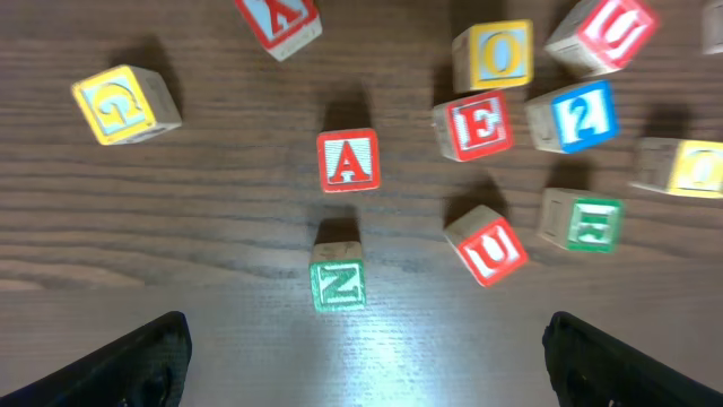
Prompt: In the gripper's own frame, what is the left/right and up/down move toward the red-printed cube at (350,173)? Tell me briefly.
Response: 0.006 metres left and 0.004 metres up.

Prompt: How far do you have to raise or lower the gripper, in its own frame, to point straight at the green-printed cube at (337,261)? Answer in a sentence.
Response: Go 0.042 metres down.

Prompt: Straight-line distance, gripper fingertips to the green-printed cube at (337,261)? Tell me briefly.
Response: 0.102 metres away.

